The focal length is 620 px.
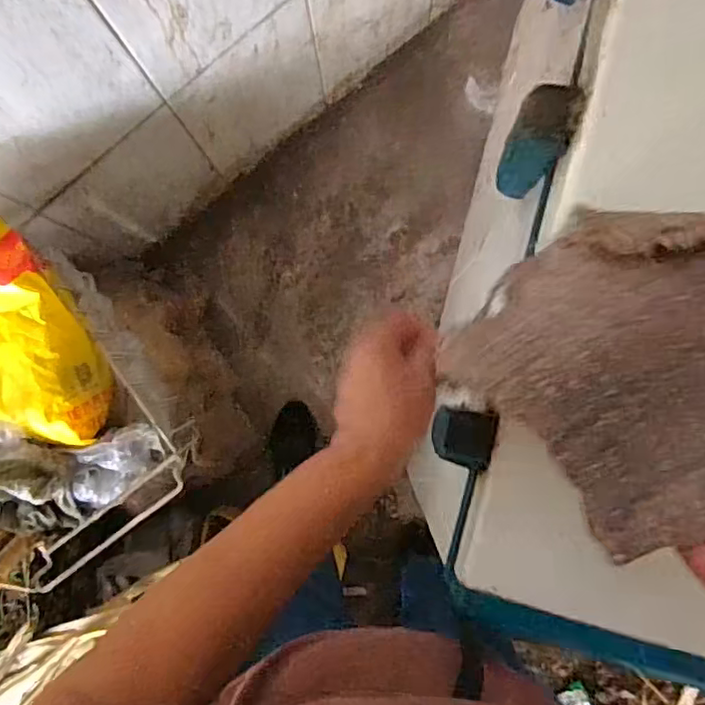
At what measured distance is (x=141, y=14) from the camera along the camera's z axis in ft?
2.363

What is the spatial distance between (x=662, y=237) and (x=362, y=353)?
178mm

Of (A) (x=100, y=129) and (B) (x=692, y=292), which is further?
(A) (x=100, y=129)

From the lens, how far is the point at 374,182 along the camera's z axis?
4.225ft

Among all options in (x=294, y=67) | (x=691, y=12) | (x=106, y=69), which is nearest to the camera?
(x=691, y=12)

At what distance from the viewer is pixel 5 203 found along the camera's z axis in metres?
0.797

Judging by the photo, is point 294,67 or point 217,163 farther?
point 217,163

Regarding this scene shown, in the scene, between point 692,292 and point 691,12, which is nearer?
point 692,292

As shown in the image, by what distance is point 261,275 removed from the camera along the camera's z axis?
1280mm

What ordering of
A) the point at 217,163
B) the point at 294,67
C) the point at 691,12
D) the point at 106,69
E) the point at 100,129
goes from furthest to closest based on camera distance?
the point at 217,163
the point at 294,67
the point at 100,129
the point at 106,69
the point at 691,12

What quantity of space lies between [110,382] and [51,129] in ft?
1.112

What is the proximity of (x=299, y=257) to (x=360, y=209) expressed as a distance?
0.515 ft

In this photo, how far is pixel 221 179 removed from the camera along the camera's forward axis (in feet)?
4.039

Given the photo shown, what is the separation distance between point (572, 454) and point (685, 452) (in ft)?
0.170

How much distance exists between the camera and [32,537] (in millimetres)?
725

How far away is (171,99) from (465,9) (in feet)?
2.226

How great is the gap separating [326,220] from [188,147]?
331 millimetres

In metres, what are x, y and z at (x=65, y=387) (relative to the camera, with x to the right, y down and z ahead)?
(-0.337, 0.041, 0.679)

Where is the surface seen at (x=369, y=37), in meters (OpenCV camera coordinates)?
(0.019, -0.563, 1.156)

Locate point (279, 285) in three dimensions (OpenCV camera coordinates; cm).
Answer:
(-16.2, -13.6, 128.0)

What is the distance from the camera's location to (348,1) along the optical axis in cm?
101.4

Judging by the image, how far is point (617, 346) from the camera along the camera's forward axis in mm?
317

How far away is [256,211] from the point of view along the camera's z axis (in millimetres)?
1295
